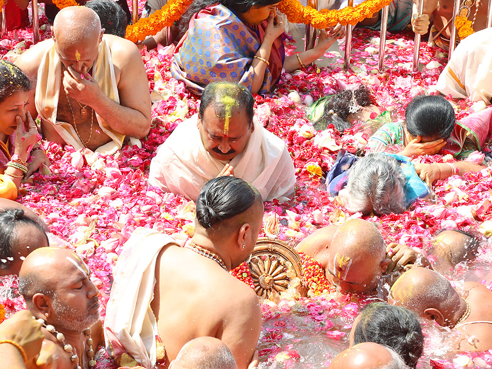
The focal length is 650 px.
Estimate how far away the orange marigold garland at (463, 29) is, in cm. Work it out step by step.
Opposite edges: (457, 15), (462, 39)
Real span ≈ 25.8 cm
Span in the image = √((462 − 457)² + (39 − 15)²) = 25 px
Depth = focal length × real span / span in the image = 650 × 25.8 / 25 = 670.8 cm
